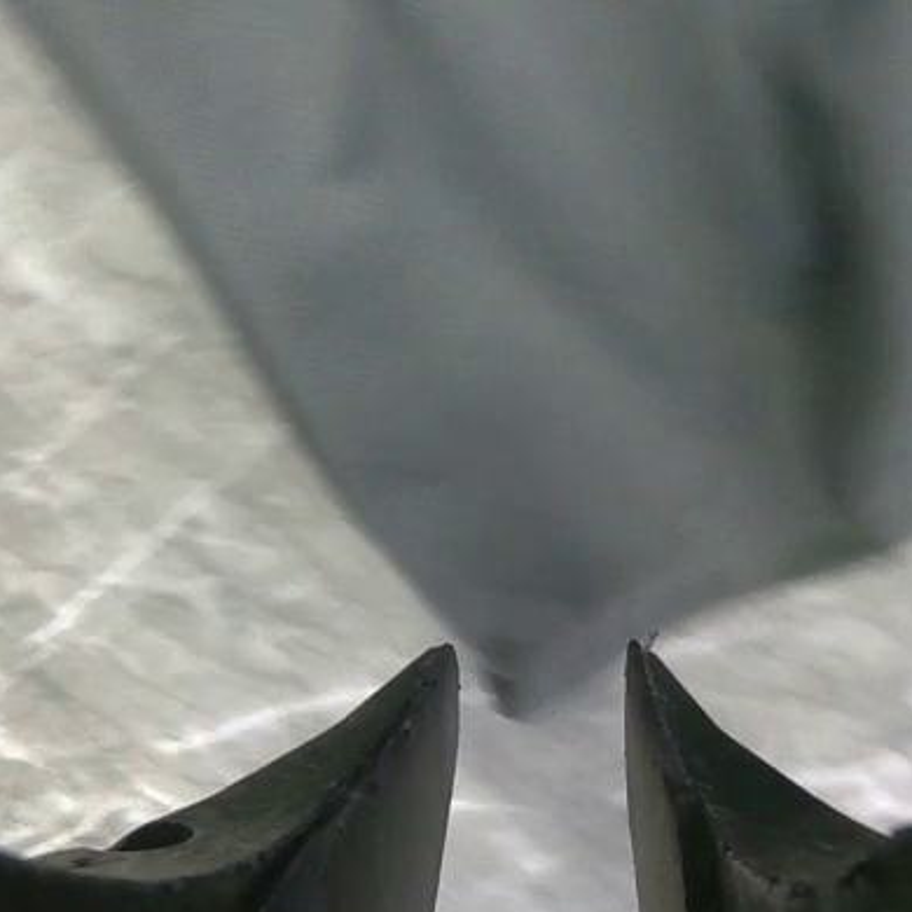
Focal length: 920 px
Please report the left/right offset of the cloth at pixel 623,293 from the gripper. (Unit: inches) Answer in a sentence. With respect to the gripper tips, the lateral displacement of the cloth at pixel 623,293 is 0.6 inches to the right.
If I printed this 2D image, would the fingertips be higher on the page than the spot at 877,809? Yes.
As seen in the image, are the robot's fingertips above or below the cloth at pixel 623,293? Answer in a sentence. The robot's fingertips appear below the cloth at pixel 623,293 in the image.
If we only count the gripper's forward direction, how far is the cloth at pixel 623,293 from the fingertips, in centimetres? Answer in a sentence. Along where the gripper points, the separation between its tips and the cloth at pixel 623,293 is 6.2 centimetres.
